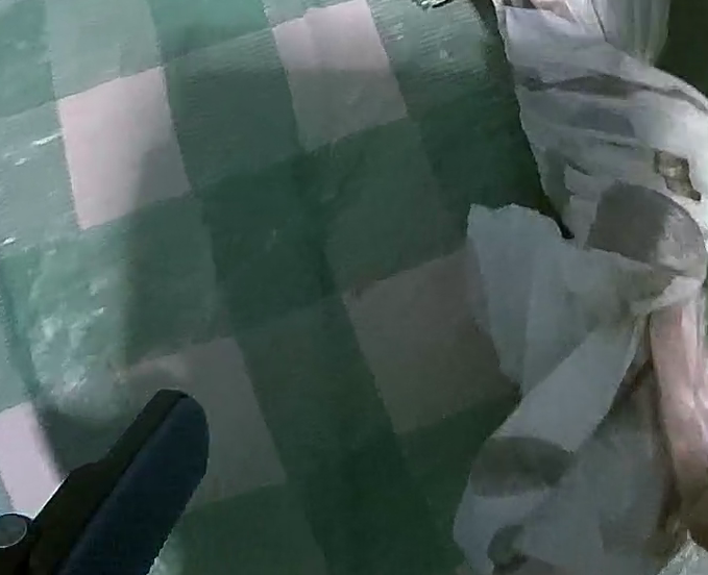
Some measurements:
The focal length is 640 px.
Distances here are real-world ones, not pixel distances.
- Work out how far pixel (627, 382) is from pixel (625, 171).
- Best guess: 3.8 centimeters.
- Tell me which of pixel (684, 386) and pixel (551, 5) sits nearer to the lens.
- The closer one is pixel (684, 386).
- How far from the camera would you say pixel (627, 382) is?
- I'd say 9.8 centimeters.
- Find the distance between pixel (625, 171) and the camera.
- 10.5 centimeters or so.
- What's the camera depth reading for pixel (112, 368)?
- Roughly 14.3 centimeters from the viewpoint.
